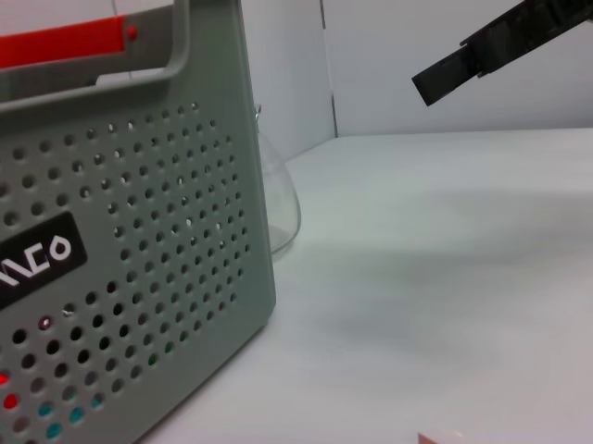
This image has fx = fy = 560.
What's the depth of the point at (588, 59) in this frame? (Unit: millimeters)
702 millimeters
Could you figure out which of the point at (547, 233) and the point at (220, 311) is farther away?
The point at (547, 233)
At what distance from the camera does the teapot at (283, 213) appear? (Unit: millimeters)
470 millimeters
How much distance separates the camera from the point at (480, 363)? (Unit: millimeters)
284 millimeters
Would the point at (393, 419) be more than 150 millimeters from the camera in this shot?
Yep
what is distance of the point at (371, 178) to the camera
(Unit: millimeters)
633 millimeters
